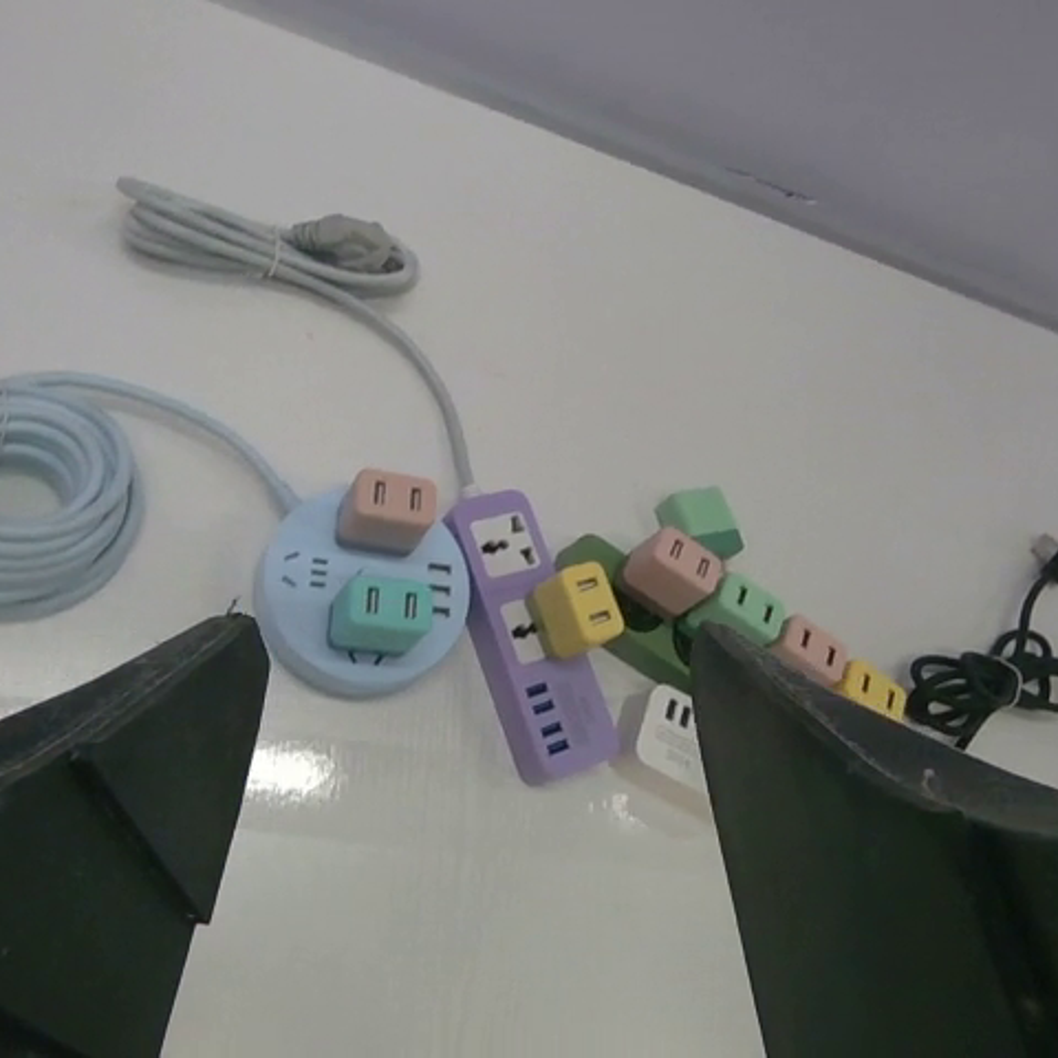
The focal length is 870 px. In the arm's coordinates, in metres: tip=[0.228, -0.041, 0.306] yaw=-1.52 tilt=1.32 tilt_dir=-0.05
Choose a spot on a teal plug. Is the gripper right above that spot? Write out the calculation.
Teal plug: pixel (380, 611)
Spot straight below the gripper: (253, 802)
Offset right in the picture: about 0.040 m
Offset up in the picture: about 0.081 m
Picture right, in the arm's axes = (cos(yaw), sin(yaw)) = (cos(-1.52), sin(-1.52)) = (0.051, -0.999)
Picture up, in the arm's axes = (-sin(yaw), cos(yaw)) = (0.999, 0.051)
Move = offset right * picture right + offset up * picture up = 0.040 * (0.051, -0.999) + 0.081 * (0.999, 0.051) = (0.083, -0.036) m
New position = tip + move = (0.228, -0.041) + (0.083, -0.036) = (0.311, -0.077) m
Distance to move = sqrt(0.083^2 + (-0.036)^2) = 0.090 m
Lined up (within 0.02 m)? 0.090 >= 0.02, so no
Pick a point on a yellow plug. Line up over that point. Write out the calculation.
Yellow plug: pixel (574, 611)
Spot straight below the gripper: (253, 802)
Offset right in the picture: about 0.135 m
Offset up in the picture: about 0.091 m
Picture right, in the arm's axes = (cos(yaw), sin(yaw)) = (cos(-1.52), sin(-1.52)) = (0.051, -0.999)
Picture up, in the arm's axes = (-sin(yaw), cos(yaw)) = (0.999, 0.051)
Move = offset right * picture right + offset up * picture up = 0.135 * (0.051, -0.999) + 0.091 * (0.999, 0.051) = (0.098, -0.130) m
New position = tip + move = (0.228, -0.041) + (0.098, -0.130) = (0.326, -0.171) m
Distance to move = sqrt(0.098^2 + (-0.130)^2) = 0.163 m
Lined up before the move (within 0.02 m)? 0.163 >= 0.02, so no
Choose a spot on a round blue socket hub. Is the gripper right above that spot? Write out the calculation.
Round blue socket hub: pixel (305, 567)
Spot straight below the gripper: (253, 802)
Offset right in the picture: about 0.010 m
Offset up in the picture: about 0.113 m
Picture right, in the arm's axes = (cos(yaw), sin(yaw)) = (cos(-1.52), sin(-1.52)) = (0.051, -0.999)
Picture up, in the arm's axes = (-sin(yaw), cos(yaw)) = (0.999, 0.051)
Move = offset right * picture right + offset up * picture up = 0.010 * (0.051, -0.999) + 0.113 * (0.999, 0.051) = (0.113, -0.004) m
New position = tip + move = (0.228, -0.041) + (0.113, -0.004) = (0.341, -0.045) m
Distance to move = sqrt(0.113^2 + (-0.004)^2) = 0.113 m
Lined up (within 0.02 m)? 0.113 >= 0.02, so no
